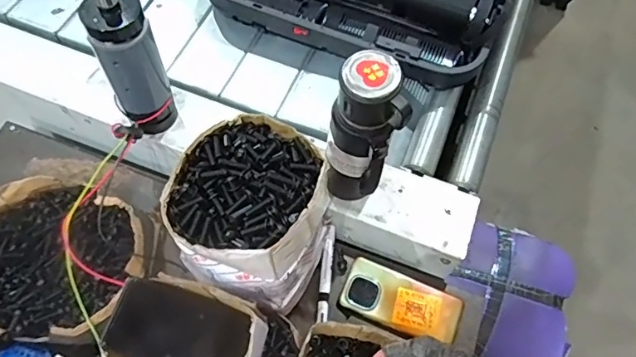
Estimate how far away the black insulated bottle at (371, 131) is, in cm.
59.1
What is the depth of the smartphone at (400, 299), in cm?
69.2
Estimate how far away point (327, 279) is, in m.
0.694
